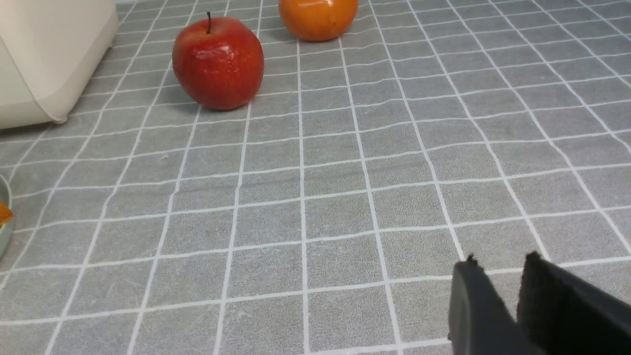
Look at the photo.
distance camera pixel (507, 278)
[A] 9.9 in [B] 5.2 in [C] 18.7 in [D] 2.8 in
[A]
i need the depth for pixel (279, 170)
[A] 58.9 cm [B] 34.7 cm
[B]
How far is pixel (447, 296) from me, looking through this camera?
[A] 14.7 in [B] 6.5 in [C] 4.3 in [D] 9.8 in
[D]
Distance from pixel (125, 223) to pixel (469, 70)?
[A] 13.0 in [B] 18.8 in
[A]
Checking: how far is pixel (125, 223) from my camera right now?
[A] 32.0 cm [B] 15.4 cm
[A]
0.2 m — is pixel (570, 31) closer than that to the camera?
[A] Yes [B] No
[B]
